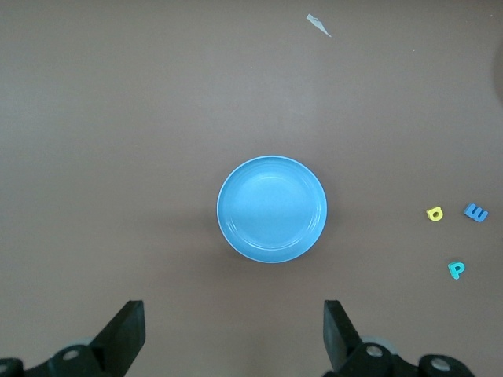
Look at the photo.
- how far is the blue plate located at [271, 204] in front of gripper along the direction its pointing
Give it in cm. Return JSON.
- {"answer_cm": 40.2}
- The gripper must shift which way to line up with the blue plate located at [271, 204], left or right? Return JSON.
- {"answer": "right"}
